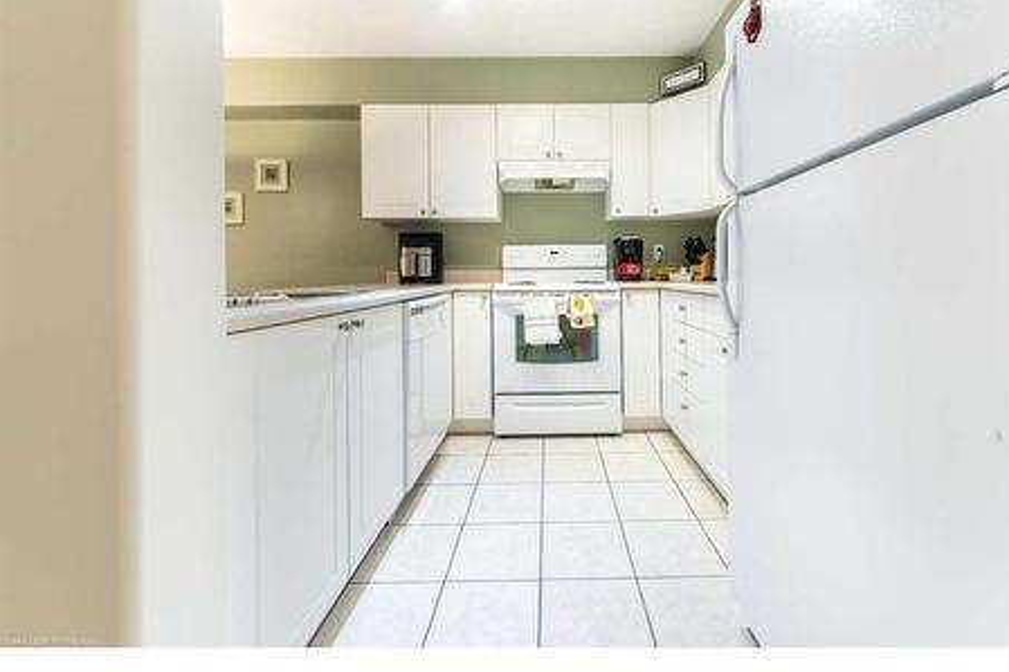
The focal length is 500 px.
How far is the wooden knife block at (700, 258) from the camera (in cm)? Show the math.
Edges: (698, 235), (698, 281)
Physical size ≈ 30.0 cm
Size in pixels = 281 − 235 = 46 px
Depth = focal length × physical size / size in pixels = 500 × 30.0 / 46 = 326.1 cm
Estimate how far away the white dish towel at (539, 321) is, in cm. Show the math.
Edges: (541, 296), (541, 346)
Physical size ≈ 28.6 cm
Size in pixels = 346 − 296 = 50 px
Depth = focal length × physical size / size in pixels = 500 × 28.6 / 50 = 286.0 cm
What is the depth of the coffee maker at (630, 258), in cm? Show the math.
Edges: (628, 235), (628, 281)
Physical size ≈ 31.4 cm
Size in pixels = 281 − 235 = 46 px
Depth = focal length × physical size / size in pixels = 500 × 31.4 / 46 = 341.3 cm
